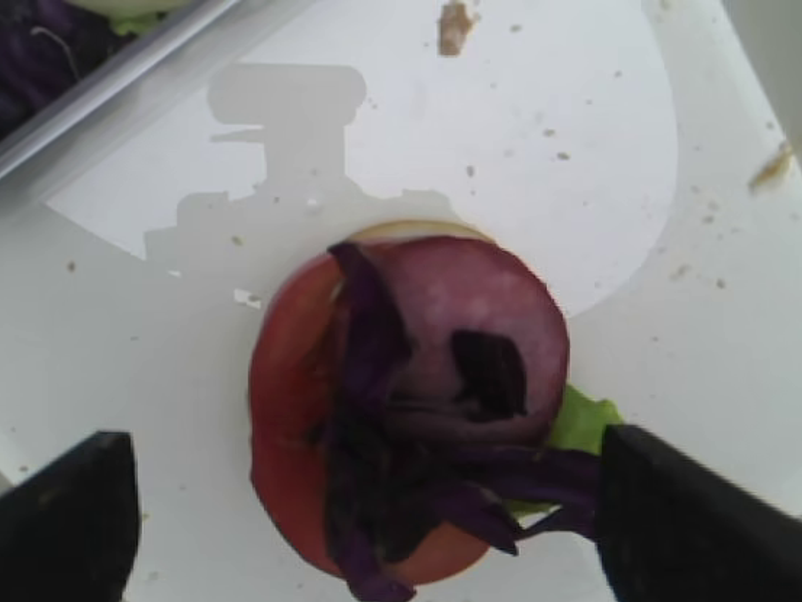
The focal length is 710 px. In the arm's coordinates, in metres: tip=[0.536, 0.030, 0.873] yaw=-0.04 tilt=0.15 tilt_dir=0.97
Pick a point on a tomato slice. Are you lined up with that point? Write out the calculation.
Tomato slice: at (286, 435)
Where the gripper would land: (356, 410)
Gap right in the image ≈ -0.015 m
Gap up in the image ≈ -0.016 m
Image right, in the arm's axes = (cos(yaw), sin(yaw)) = (cos(-0.04), sin(-0.04)) = (0.999, -0.040)
Image up, in the arm's axes = (-sin(yaw), cos(yaw)) = (0.040, 0.999)
Move = gap right × image right + gap up × image up = -0.015 × (0.999, -0.040) + (-0.016) × (0.040, 0.999) = (-0.016, -0.015) m
New position = tip + move = (0.536, 0.030) + (-0.016, -0.015) = (0.520, 0.015) m
Length of the move = √((-0.016)² + (-0.015)²) = 0.022 m
Lined up (within 0.02 m)? 0.022 ≥ 0.02, so no
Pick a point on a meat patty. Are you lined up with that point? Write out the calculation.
Meat patty: at (479, 314)
Where the gripper would land: (356, 410)
Gap right in the image ≈ 0.029 m
Gap up in the image ≈ 0.017 m
Image right, in the arm's axes = (cos(yaw), sin(yaw)) = (cos(-0.04), sin(-0.04)) = (0.999, -0.040)
Image up, in the arm's axes = (-sin(yaw), cos(yaw)) = (0.040, 0.999)
Move = gap right × image right + gap up × image up = 0.029 × (0.999, -0.040) + 0.017 × (0.040, 0.999) = (0.030, 0.016) m
New position = tip + move = (0.536, 0.030) + (0.030, 0.016) = (0.566, 0.046) m
Length of the move = √(0.030² + 0.016²) = 0.034 m
Lined up (within 0.02 m)? 0.034 ≥ 0.02, so no
